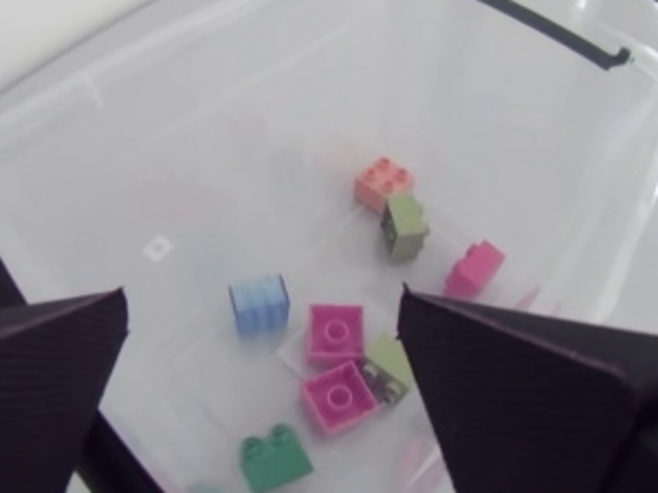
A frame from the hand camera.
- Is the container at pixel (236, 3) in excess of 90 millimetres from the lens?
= Yes
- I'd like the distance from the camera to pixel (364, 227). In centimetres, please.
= 35.1
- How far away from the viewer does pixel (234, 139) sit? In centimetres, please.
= 24.0
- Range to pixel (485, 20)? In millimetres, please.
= 260
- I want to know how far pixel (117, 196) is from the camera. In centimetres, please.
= 20.2
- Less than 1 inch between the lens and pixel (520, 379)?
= No
